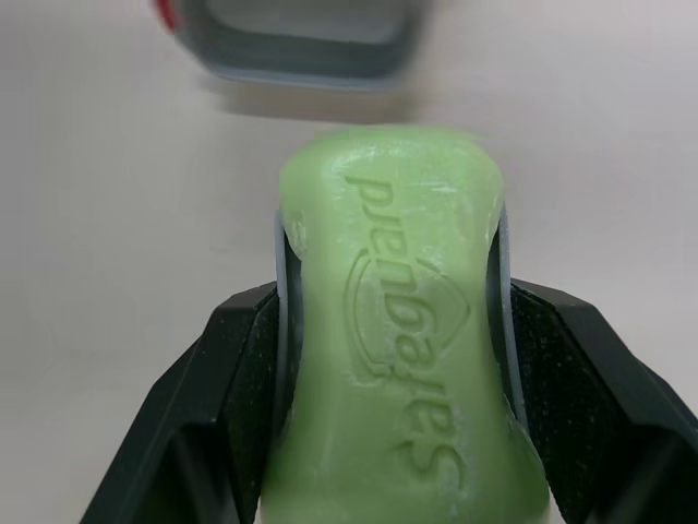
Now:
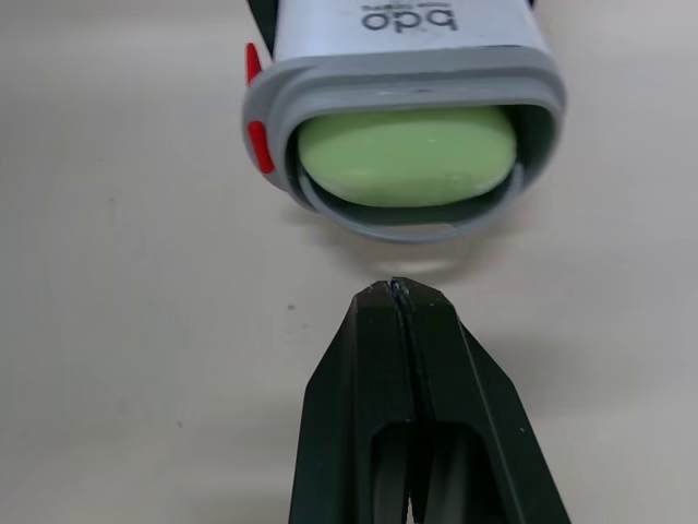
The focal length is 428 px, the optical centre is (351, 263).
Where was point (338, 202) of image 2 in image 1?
moved
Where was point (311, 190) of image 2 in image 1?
moved
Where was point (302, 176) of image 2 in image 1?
moved
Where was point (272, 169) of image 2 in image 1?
moved
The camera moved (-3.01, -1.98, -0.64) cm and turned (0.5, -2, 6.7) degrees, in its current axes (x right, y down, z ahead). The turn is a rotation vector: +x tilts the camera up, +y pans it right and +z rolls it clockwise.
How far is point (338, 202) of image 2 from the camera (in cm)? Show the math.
In image 1: it moved, so can't triangulate
Estimated depth ≈ 10.0 cm
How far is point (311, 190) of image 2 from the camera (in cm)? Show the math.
In image 1: it moved, so can't triangulate
Estimated depth ≈ 9.9 cm
